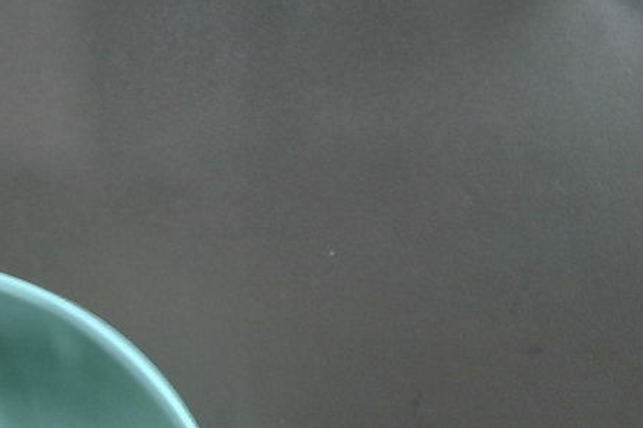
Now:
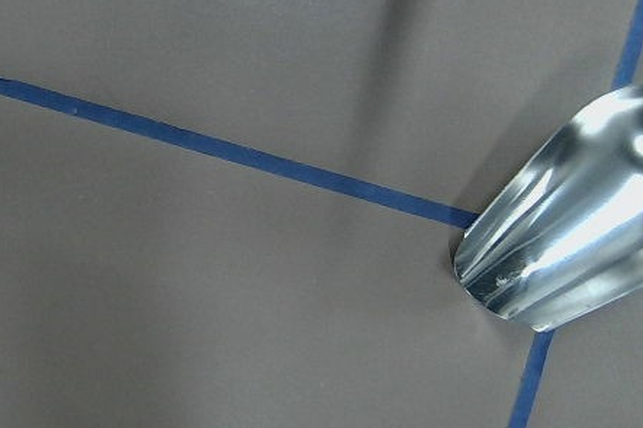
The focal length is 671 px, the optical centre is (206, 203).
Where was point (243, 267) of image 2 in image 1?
[98, 80]
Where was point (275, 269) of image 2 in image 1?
[160, 60]
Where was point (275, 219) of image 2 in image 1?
out of view
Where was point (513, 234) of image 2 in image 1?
out of view
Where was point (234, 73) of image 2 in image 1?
out of view
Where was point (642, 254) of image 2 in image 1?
out of view
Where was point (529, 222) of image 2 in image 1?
out of view
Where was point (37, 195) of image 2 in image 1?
out of view
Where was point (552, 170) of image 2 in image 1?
out of view
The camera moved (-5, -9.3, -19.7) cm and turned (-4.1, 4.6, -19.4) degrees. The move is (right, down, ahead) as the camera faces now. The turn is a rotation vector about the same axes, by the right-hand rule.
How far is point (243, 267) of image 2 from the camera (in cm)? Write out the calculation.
Match in image 1: (98, 80)
Lens distortion: small
Corrected for the turn = (98, 80) rotated by (4.1, -4.6, 19.4) degrees = (98, -11)
Parallax in y = -11 − 267 = -278 px
Pixels from centre = -11 − 203 = -214 px
Depth = (focal length × move down − pixels from centre × move ahead) ÷ parallax = (671 × (-9.3) − (-214) × (-19.7)) ÷ (-278) = (-6240.3 − 4215.8) ÷ (-278) = -10456.1 ÷ (-278) = 37.6 cm
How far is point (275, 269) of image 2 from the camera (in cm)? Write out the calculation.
Match in image 1: (160, 60)
Lens distortion: small
Corrected for the turn = (160, 60) rotated by (4.1, -4.6, 19.4) degrees = (165, -8)
Parallax in y = -8 − 269 = -277 px
Pixels from centre = -8 − 203 = -211 px
Depth = (focal length × move down − pixels from centre × move ahead) ÷ parallax = (671 × (-9.3) − (-211) × (-19.7)) ÷ (-277) = (-6240.3 − 4156.7) ÷ (-277) = -10397 ÷ (-277) = 37.5 cm
